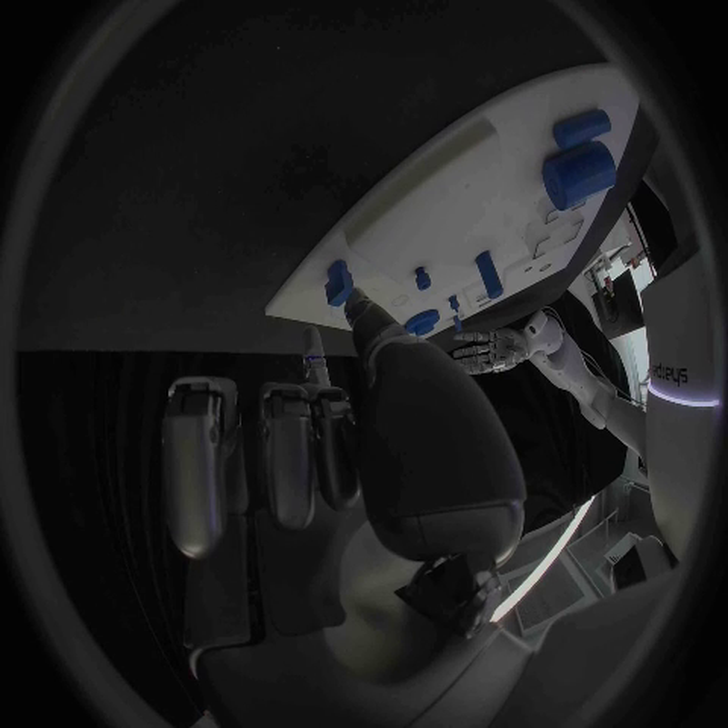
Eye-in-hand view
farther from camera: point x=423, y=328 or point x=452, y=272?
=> point x=423, y=328
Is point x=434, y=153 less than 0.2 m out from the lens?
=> yes
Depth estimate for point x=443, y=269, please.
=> approximately 0.181 m
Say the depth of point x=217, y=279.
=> approximately 0.135 m
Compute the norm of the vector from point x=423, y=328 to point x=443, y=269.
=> approximately 0.148 m
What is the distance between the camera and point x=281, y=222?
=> approximately 0.115 m
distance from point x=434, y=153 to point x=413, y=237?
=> approximately 0.051 m
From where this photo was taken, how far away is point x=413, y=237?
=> approximately 0.132 m
